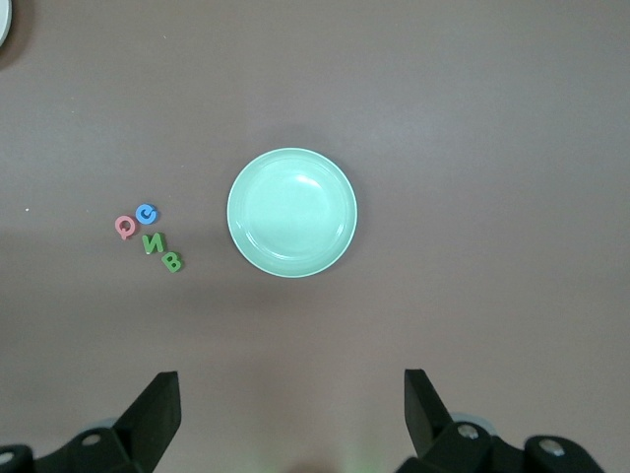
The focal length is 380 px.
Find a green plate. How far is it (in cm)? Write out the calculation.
Pixel: (293, 213)
Endpoints: (226, 213), (357, 213)
Apparent size = 357 - 226 = 131 px
Real size: about 20.0 cm
Depth = focal length * real size / apparent size = 380 * 20.0 / 131 = 58.0 cm
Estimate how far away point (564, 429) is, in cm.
65.3
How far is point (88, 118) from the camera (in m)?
0.589
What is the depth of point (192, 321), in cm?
63.7
